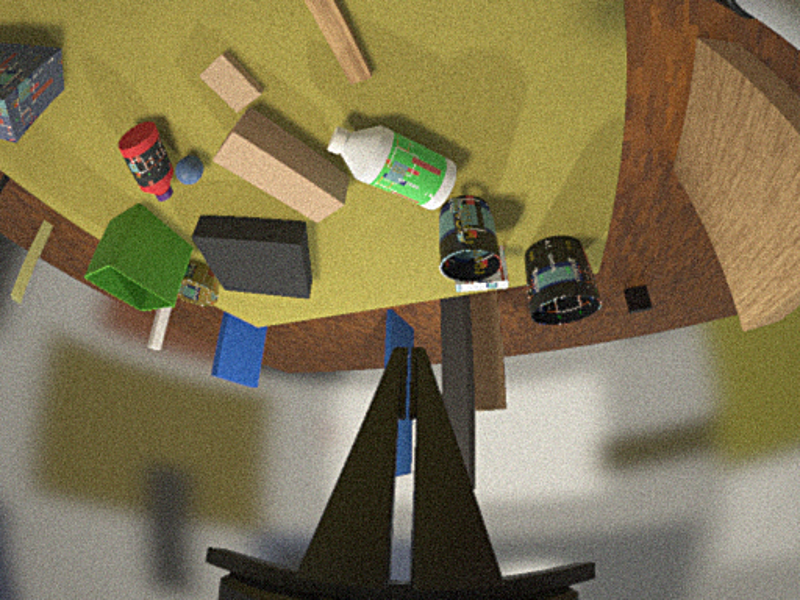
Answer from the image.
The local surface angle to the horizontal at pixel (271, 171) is 0 deg.
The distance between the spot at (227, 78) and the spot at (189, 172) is 15.1 centimetres.
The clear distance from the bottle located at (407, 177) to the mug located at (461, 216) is 3.0 centimetres.
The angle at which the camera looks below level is 25 deg.
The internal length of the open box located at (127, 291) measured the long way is 16.5 centimetres.
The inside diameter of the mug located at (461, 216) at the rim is 8.6 centimetres.
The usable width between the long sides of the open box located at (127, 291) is 14.3 centimetres.
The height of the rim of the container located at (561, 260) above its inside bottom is 12.1 centimetres.
